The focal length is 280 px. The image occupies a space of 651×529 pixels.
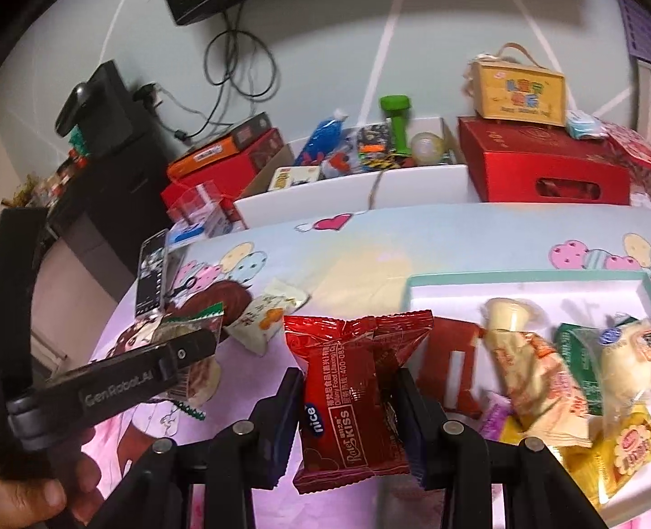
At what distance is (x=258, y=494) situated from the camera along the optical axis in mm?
168

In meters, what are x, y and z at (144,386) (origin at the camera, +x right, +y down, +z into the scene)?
(-0.076, 0.047, 0.089)

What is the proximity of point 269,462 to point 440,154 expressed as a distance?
518 mm

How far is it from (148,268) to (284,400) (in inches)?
18.79

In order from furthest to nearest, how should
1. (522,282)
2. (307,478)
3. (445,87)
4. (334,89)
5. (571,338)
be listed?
(334,89) → (445,87) → (522,282) → (571,338) → (307,478)

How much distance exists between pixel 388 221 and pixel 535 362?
0.272 meters

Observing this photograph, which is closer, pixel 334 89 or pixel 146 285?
pixel 146 285

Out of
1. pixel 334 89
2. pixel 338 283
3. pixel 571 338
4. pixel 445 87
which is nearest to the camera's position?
pixel 571 338

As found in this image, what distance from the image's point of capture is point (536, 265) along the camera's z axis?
0.245 metres

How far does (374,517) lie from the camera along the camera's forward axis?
0.133 meters

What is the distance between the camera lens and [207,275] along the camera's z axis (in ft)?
1.395

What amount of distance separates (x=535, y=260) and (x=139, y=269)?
2.050 ft

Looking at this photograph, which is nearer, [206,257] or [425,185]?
[425,185]

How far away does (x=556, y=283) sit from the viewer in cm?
20.6

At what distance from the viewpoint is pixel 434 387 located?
172mm

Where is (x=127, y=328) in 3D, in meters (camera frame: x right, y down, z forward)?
(-0.360, 0.100, 0.400)

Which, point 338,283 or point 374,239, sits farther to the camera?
point 374,239

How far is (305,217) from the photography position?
48.7 cm

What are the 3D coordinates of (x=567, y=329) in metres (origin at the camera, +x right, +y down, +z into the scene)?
(0.195, 0.045, 0.158)

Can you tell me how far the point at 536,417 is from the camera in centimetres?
10.4

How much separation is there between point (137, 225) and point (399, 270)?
0.685 metres

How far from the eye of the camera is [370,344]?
111 millimetres

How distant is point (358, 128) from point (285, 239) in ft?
1.358
